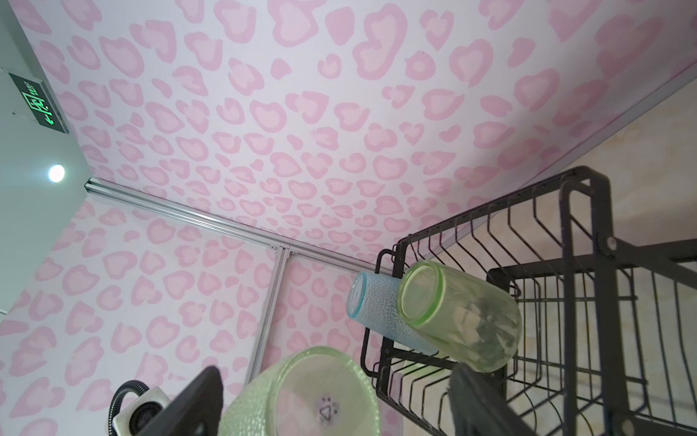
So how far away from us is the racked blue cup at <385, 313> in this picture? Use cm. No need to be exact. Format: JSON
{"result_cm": 34}

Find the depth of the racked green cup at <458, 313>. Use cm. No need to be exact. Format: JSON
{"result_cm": 25}

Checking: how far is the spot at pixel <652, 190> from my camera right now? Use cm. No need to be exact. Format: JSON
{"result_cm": 38}

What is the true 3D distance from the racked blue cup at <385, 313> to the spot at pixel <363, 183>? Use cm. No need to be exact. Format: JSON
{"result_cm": 36}

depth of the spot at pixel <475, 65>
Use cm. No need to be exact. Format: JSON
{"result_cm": 43}

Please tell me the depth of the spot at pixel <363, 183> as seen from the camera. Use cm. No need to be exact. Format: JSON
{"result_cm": 65}

